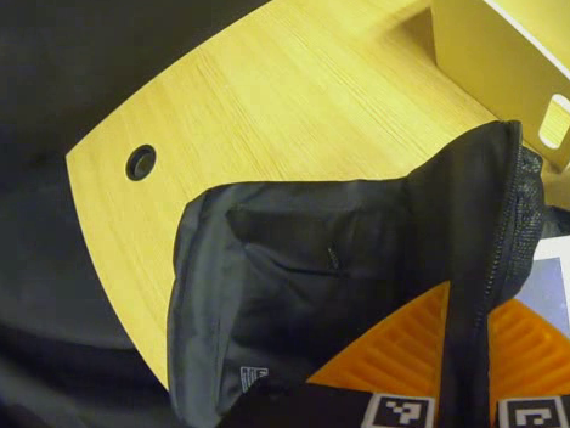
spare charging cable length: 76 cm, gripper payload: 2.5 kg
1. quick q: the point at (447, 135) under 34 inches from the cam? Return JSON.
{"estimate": true}
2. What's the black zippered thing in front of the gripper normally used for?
It looks like a fabric bag, normally used for carrying and storing personal items.
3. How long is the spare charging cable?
76 cm
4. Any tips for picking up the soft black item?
Pinch a fold of fabric, lift slowly
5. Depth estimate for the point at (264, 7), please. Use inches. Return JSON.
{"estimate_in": 21.7}
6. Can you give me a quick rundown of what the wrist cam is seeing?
A black fabric bag with a zipper lies on a light wood-grain tabletop, with orange gripper fingers and black-and-white markers at the bottom edge. A pale box-like item with an oval cutout sits at the upper right, and there's a round dark-rimmed hole in the table at the left. The area beyond the table on the left is dark.
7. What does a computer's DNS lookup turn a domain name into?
An IP address
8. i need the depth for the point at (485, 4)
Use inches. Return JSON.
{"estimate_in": 9.2}
